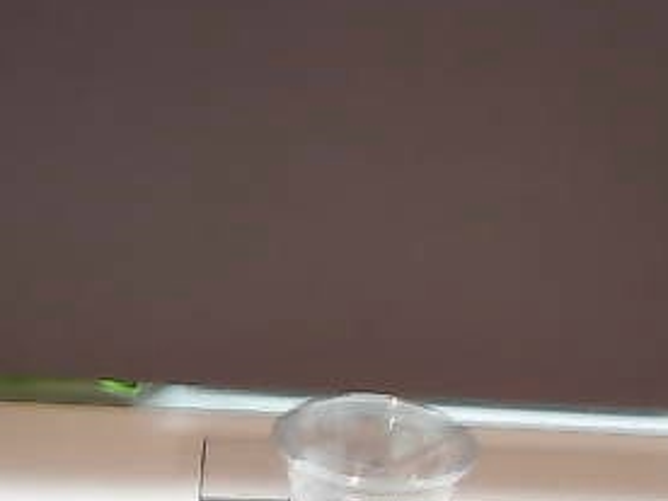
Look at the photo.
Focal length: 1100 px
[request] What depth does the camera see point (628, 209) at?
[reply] Depth: 28.6 in.
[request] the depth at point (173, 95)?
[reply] It's 27.1 in away.
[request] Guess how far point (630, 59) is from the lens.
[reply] Estimated at 27.4 in.
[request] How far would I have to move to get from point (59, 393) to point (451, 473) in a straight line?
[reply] My estimate is 14.7 in.
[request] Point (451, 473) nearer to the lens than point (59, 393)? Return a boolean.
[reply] true
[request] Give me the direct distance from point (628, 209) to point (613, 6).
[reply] I get 5.3 in.
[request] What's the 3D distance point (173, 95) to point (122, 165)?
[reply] approx 2.1 in
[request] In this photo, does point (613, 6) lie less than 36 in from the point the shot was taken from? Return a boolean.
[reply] true
